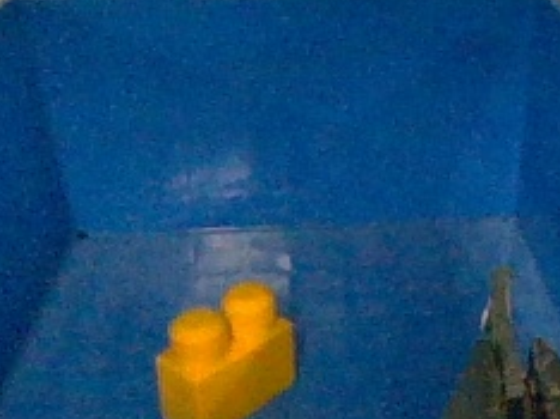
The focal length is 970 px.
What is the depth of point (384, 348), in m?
0.546
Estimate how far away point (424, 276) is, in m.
0.610
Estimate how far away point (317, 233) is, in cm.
66.1
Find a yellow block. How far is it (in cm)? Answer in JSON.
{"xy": [230, 357], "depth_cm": 46.8}
